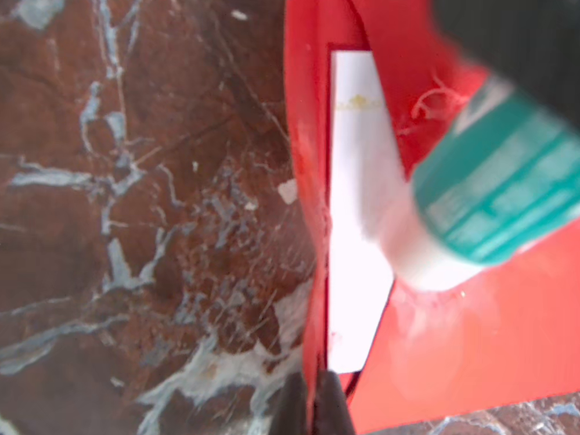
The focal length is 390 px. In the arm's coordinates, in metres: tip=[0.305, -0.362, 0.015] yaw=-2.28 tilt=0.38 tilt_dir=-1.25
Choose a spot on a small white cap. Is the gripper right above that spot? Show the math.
Small white cap: at (432, 270)
Going straight down, the gripper lands at: (309, 383)
Offset right in the image ≈ 0.019 m
Offset up in the image ≈ 0.035 m
Image right, in the arm's axes = (cos(yaw), sin(yaw)) = (cos(-2.28), sin(-2.28)) = (-0.651, -0.759)
Image up, in the arm's axes = (-sin(yaw), cos(yaw)) = (0.759, -0.651)
Move = offset right · image right + offset up · image up = 0.019 · (-0.651, -0.759) + 0.035 · (0.759, -0.651) = (0.014, -0.037) m
Goal = tip + move = (0.305, -0.362) + (0.014, -0.037) = (0.319, -0.399) m
Length of the move = √(0.014² + (-0.037)²) = 0.040 m
Lined up (within 0.02 m)? 0.040 ≥ 0.02, so no
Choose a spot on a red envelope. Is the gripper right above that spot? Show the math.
Red envelope: at (556, 324)
Going straight down, the gripper lands at: (309, 383)
Offset right in the image ≈ 0.070 m
Offset up in the image ≈ 0.007 m
Image right, in the arm's axes = (cos(yaw), sin(yaw)) = (cos(-2.28), sin(-2.28)) = (-0.651, -0.759)
Image up, in the arm's axes = (-sin(yaw), cos(yaw)) = (0.759, -0.651)
Move = offset right · image right + offset up · image up = 0.070 · (-0.651, -0.759) + 0.007 · (0.759, -0.651) = (-0.040, -0.058) m
Goal = tip + move = (0.305, -0.362) + (-0.040, -0.058) = (0.265, -0.420) m
Length of the move = √((-0.040)² + (-0.058)²) = 0.070 m
Lined up (within 0.02 m)? 0.070 ≥ 0.02, so no
